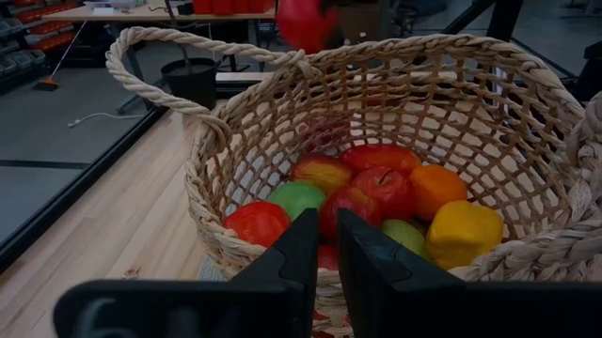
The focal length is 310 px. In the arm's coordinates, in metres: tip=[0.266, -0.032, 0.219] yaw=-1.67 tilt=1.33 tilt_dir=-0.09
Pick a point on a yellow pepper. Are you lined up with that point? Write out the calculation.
Yellow pepper: at (467, 225)
Spot straight below the gripper: below the picture
Offset right in the picture ≈ 0.145 m
Offset up in the picture ≈ 0.138 m
Picture right, in the arm's axes = (cos(yaw), sin(yaw)) = (cos(-1.67), sin(-1.67)) = (-0.099, -0.995)
Picture up, in the arm's axes = (-sin(yaw), cos(yaw)) = (0.995, -0.099)
Move = offset right × picture right + offset up × picture up = 0.145 × (-0.099, -0.995) + 0.138 × (0.995, -0.099) = (0.123, -0.158) m
Goal = tip + move = (0.266, -0.032) + (0.123, -0.158) = (0.389, -0.190) m
Length of the move = √(0.123² + (-0.158)²) = 0.200 m
Lined up (within 0.02 m)? 0.200 ≥ 0.02, so no
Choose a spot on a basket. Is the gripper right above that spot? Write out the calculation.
Basket: at (475, 107)
Spot straight below the gripper: below the picture
Offset right in the picture ≈ 0.162 m
Offset up in the picture ≈ 0.213 m
Picture right, in the arm's axes = (cos(yaw), sin(yaw)) = (cos(-1.67), sin(-1.67)) = (-0.099, -0.995)
Picture up, in the arm's axes = (-sin(yaw), cos(yaw)) = (0.995, -0.099)
Move = offset right × picture right + offset up × picture up = 0.162 × (-0.099, -0.995) + 0.213 × (0.995, -0.099) = (0.196, -0.182) m
Goal = tip + move = (0.266, -0.032) + (0.196, -0.182) = (0.462, -0.214) m
Length of the move = √(0.196² + (-0.182)²) = 0.267 m
Lined up (within 0.02 m)? 0.267 ≥ 0.02, so no
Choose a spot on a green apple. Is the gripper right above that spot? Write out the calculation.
Green apple: at (404, 234)
Spot straight below the gripper: below the picture
Offset right in the picture ≈ 0.084 m
Offset up in the picture ≈ 0.135 m
Picture right, in the arm's axes = (cos(yaw), sin(yaw)) = (cos(-1.67), sin(-1.67)) = (-0.099, -0.995)
Picture up, in the arm's axes = (-sin(yaw), cos(yaw)) = (0.995, -0.099)
Move = offset right × picture right + offset up × picture up = 0.084 × (-0.099, -0.995) + 0.135 × (0.995, -0.099) = (0.126, -0.097) m
Goal = tip + move = (0.266, -0.032) + (0.126, -0.097) = (0.392, -0.129) m
Length of the move = √(0.126² + (-0.097)²) = 0.159 m
Lined up (within 0.02 m)? 0.159 ≥ 0.02, so no
